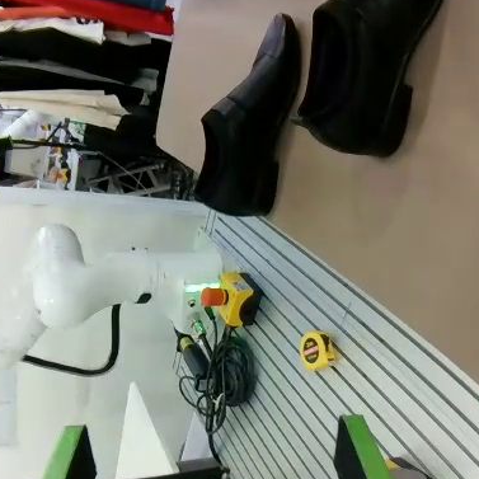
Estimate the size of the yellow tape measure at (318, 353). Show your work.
True size ≈ 6.3 cm
Edges: (308, 332), (326, 368)
Size in pixels = √((326 − 308)² + (368 − 332)²) = 40 px
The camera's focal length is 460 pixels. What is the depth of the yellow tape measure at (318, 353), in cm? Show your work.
Depth = focal length × true size / size in pixels = 460 × 6.3 / 40 = 72.5 cm
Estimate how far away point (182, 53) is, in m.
0.872
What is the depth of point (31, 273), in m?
0.868
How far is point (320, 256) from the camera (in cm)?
49.9
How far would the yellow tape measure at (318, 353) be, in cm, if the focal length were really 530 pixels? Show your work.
Depth = focal length × true size / size in pixels = 530 × 6.3 / 40 = 83.5 cm
